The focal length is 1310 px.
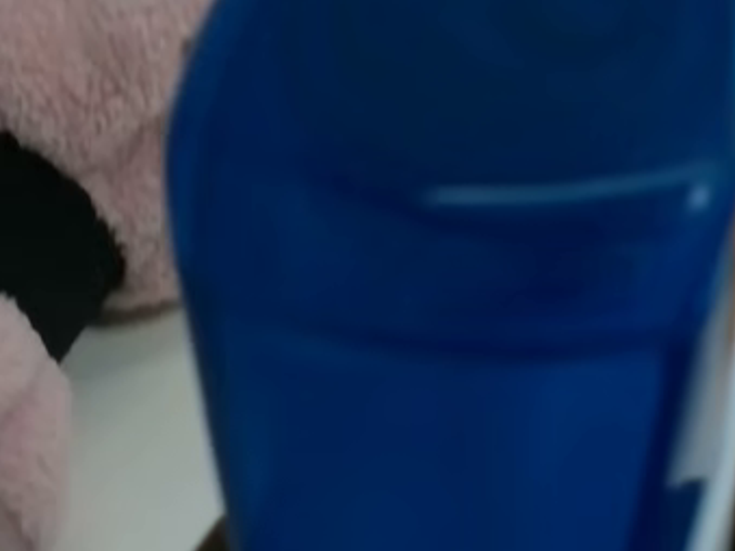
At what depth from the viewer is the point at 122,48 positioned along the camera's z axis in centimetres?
26.4

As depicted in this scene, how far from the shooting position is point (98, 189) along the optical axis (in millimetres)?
276

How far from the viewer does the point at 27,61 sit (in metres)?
0.258

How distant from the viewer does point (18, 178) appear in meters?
0.264

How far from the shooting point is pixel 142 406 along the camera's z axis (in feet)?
0.922

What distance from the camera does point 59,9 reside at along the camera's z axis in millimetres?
260

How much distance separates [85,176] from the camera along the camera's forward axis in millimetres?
272

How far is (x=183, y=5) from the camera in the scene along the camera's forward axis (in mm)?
267
